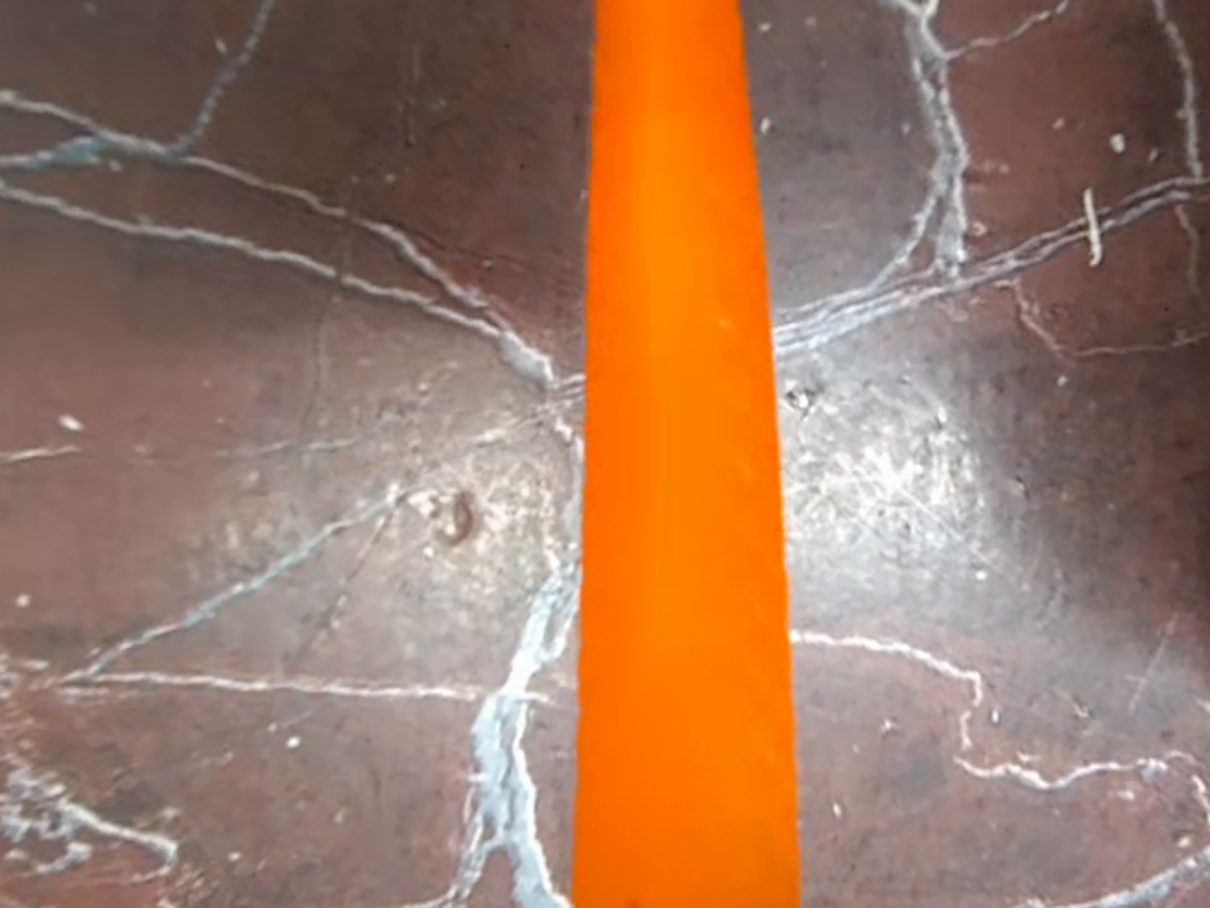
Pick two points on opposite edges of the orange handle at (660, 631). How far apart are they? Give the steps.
Real size ~ 1.6 cm
Endpoints: (580, 631), (786, 631)
Size in pixels = 786 - 580 = 206 px
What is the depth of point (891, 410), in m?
0.161
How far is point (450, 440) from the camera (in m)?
0.155
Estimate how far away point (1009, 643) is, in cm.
17.3
